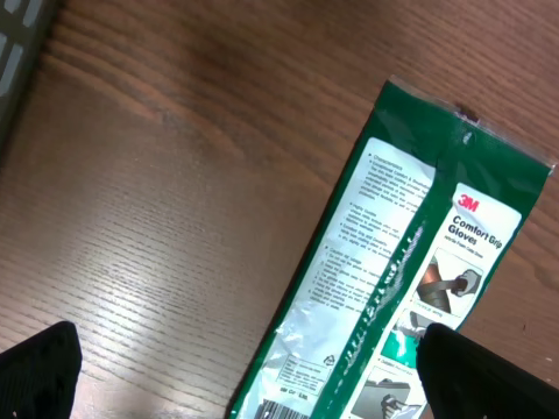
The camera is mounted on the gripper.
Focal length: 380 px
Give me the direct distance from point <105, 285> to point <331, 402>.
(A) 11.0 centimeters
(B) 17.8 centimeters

B

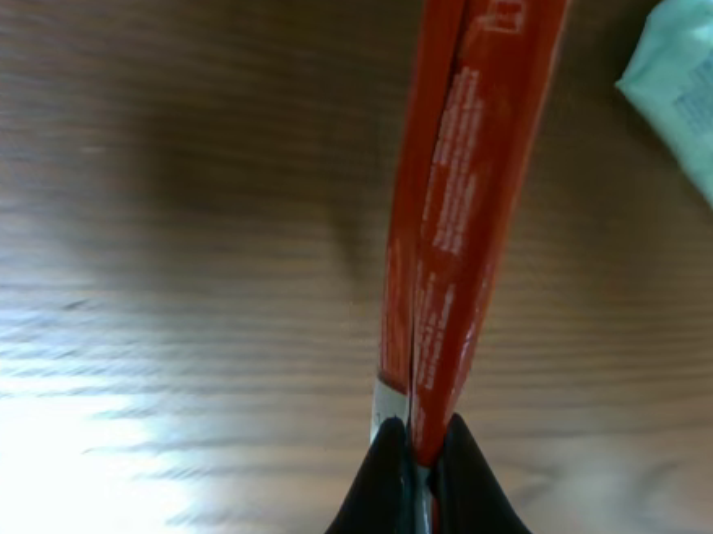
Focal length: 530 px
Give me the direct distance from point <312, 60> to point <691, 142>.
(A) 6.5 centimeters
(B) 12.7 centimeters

B

